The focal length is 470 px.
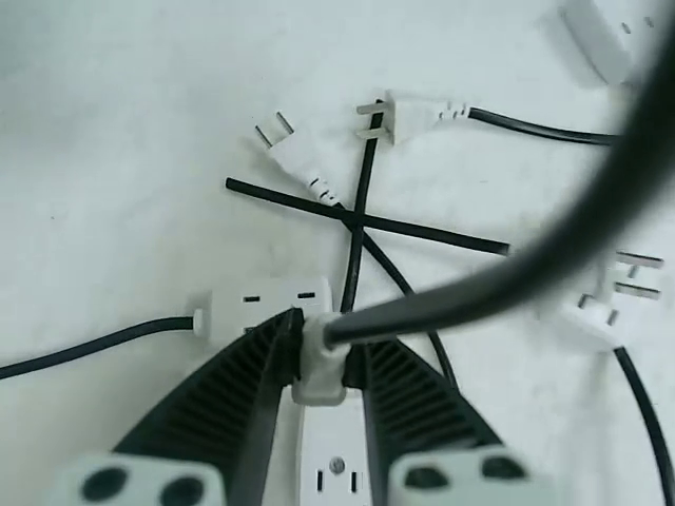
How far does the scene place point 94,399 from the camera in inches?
7.64

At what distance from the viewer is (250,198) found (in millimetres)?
216

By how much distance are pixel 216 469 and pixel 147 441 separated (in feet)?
0.045

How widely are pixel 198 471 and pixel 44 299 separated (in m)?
0.172

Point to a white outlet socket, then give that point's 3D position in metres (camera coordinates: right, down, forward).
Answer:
(335, 468), at (-0.004, 0.079, 0.175)

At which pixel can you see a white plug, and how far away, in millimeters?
(317,369), 123 millimeters

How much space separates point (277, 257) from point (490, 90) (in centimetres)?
12.9

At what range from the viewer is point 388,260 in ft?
0.671

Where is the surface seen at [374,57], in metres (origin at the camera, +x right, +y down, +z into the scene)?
(0.014, -0.096, 0.234)

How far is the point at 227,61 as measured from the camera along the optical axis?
9.25 inches

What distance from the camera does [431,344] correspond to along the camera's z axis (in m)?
0.198

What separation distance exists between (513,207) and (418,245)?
46 mm

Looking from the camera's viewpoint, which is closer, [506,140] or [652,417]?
[652,417]

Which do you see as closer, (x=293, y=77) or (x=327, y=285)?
(x=327, y=285)

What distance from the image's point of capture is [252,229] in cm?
21.3

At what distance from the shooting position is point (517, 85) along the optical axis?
0.229m

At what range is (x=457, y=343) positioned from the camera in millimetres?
198

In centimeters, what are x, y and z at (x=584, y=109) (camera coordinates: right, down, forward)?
(11.2, -6.8, 22.5)

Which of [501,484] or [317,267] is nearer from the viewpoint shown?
[501,484]
